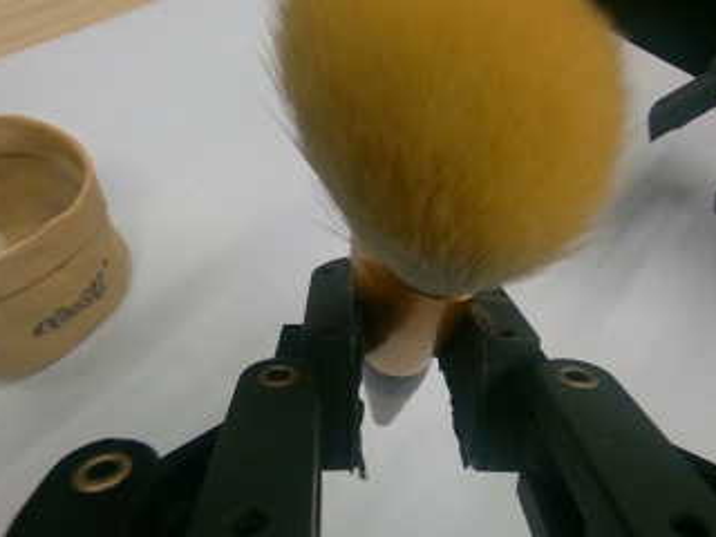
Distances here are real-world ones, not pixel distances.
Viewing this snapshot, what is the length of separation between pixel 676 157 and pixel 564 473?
425 millimetres

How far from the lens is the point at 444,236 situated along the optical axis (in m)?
0.062

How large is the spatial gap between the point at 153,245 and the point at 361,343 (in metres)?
0.209

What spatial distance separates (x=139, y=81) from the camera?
0.326m

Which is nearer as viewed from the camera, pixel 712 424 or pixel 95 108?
pixel 712 424

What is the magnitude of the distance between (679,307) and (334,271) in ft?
0.957

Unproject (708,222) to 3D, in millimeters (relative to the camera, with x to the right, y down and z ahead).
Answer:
(261, -34, 360)

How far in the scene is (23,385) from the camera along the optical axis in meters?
0.212

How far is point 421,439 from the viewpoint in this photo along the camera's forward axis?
0.234m

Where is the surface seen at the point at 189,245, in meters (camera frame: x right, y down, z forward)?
(-0.093, -0.013, 0.268)

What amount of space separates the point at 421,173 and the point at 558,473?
1.64 inches

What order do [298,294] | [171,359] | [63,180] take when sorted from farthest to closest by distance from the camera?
[298,294]
[171,359]
[63,180]

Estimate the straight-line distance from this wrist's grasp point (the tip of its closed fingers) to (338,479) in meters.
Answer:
0.136

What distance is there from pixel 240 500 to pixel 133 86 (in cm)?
33.9

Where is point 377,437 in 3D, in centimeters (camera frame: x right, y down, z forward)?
(0.9, 8.0, 23.0)

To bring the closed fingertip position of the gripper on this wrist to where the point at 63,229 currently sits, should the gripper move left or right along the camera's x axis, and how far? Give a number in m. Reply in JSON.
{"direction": "left", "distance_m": 0.116}

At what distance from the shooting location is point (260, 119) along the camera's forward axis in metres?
0.329

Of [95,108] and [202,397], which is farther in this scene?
[95,108]

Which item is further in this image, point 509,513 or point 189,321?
point 189,321

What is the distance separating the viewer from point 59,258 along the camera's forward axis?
179mm

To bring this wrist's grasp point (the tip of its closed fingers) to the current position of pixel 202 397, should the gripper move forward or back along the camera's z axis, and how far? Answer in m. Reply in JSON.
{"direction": "forward", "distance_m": 0.111}

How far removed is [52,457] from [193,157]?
18.1 cm

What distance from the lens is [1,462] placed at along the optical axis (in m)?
0.195

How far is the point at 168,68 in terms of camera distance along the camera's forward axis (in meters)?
0.338

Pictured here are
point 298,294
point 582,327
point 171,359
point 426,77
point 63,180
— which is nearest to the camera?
point 426,77

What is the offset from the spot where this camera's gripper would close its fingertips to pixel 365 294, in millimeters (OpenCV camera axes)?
(-8, -3, -25)

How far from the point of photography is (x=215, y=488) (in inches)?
2.04
